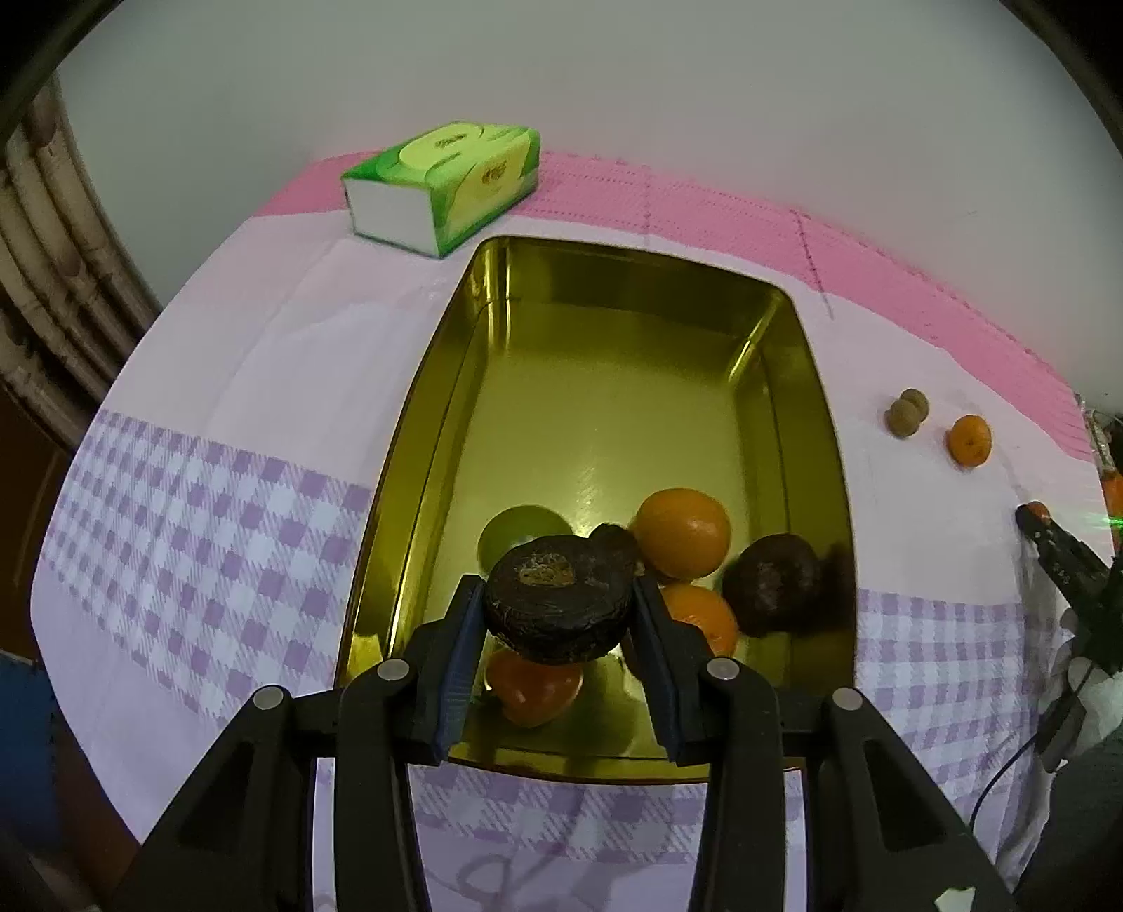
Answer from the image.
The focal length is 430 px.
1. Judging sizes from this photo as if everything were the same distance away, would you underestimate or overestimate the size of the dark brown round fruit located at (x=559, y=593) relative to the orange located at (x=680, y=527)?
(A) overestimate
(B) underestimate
(A)
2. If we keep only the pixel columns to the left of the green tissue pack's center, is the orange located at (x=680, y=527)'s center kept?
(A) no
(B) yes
(A)
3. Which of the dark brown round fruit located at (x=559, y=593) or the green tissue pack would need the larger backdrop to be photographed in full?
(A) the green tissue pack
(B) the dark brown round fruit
(A)
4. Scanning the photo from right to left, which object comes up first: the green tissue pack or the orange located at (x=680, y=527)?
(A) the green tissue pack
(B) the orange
(B)
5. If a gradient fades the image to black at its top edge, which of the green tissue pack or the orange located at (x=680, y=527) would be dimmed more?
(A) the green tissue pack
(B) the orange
(A)
